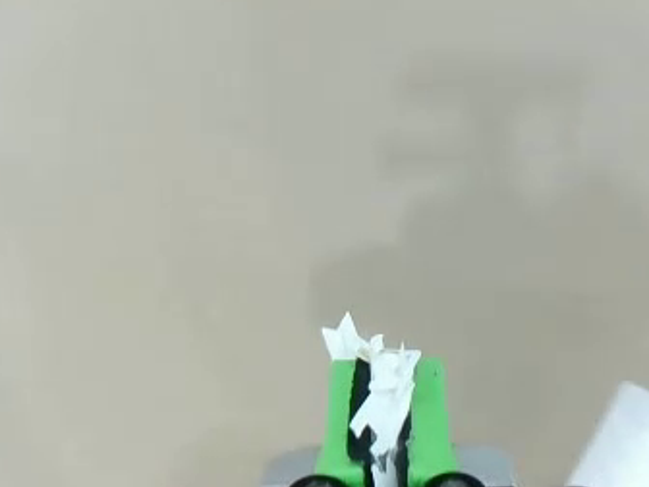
(1) Can you tell how far the spot at pixel <157, 103> is from the camera? Use a full sentence.
Solution: From the viewpoint of this photo, the spot at pixel <157, 103> is 33.5 centimeters away.
(2) How far is the spot at pixel <619, 225> from me, looking through this camera? Use a full sentence.
Solution: The camera is separated from the spot at pixel <619, 225> by 30.2 centimeters.
(3) What is the depth value of the spot at pixel <263, 140>? Use a full sentence.
Solution: Relative to the camera, the spot at pixel <263, 140> sits at a depth of 32.7 centimeters.
